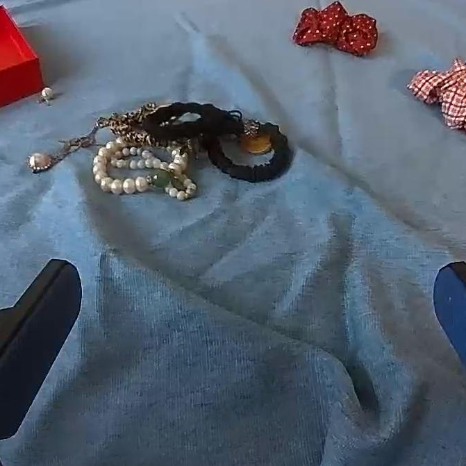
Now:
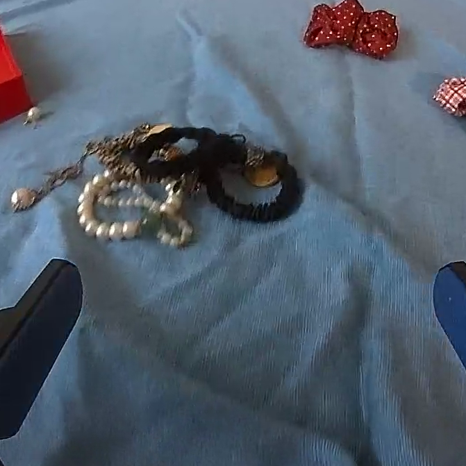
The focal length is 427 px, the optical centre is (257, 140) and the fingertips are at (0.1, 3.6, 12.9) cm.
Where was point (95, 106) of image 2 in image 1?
[103, 89]
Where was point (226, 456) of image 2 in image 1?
[231, 365]
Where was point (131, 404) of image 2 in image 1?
[144, 323]
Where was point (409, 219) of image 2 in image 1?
[384, 182]
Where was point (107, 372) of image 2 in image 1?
[124, 294]
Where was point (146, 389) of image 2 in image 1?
[159, 308]
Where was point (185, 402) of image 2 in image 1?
[193, 318]
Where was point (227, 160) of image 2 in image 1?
[225, 131]
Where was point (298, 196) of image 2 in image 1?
[288, 161]
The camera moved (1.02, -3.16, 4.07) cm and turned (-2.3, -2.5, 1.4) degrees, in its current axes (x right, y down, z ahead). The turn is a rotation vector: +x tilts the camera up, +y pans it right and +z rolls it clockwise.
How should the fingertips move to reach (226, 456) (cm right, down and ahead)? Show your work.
Match in image 1: (231, 365)
Lens distortion: too large to triangulate
Depth ≈ 13.6 cm
Right of the camera ≈ -1.2 cm
Down from the camera ≈ 12.6 cm
Offset = (right, down, depth) - fingertips = (-1.2, 12.6, 13.6) - (0.1, 3.6, 12.9) = (-1.3, 9.0, 0.7) cm
Between the fingers? no
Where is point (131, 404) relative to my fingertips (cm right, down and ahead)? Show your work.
Match in image 1: (144, 323)
Lens distortion: too large to triangulate
Depth ≈ 15.1 cm
Right of the camera ≈ -5.4 cm
Down from the camera ≈ 11.2 cm
Offset = (right, down, depth) - fingertips = (-5.4, 11.2, 15.1) - (0.1, 3.6, 12.9) = (-5.5, 7.6, 2.2) cm
Between the fingers? no
